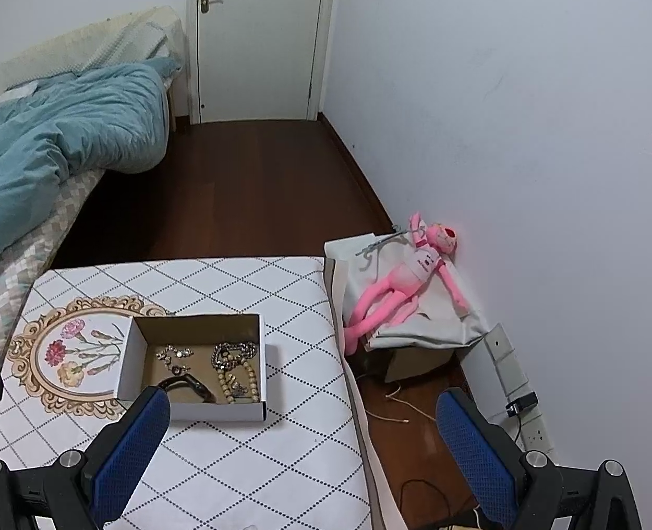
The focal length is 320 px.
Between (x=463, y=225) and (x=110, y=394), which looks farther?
(x=463, y=225)

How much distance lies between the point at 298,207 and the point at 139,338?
1.13 m

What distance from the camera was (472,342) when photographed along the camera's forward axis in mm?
807

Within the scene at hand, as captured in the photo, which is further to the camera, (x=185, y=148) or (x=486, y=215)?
(x=185, y=148)

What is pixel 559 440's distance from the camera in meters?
0.48

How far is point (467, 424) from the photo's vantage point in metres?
0.08

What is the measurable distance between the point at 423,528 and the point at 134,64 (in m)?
2.19

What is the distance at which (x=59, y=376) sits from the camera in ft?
1.09

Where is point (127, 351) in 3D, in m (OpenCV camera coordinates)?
(-0.243, 0.101, 0.329)

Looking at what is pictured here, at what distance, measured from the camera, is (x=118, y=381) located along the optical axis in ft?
0.96

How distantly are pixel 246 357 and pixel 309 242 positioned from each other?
0.89 m

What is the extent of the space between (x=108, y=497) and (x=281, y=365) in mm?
382

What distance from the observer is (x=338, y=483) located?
1.039ft

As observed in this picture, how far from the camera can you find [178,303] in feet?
1.53

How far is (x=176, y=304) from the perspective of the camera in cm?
46.4

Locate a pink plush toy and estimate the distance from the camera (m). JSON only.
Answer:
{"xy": [401, 277], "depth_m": 0.887}

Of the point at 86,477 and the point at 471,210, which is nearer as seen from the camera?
the point at 86,477

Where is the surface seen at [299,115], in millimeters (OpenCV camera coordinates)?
(-182, -1124, 2214)
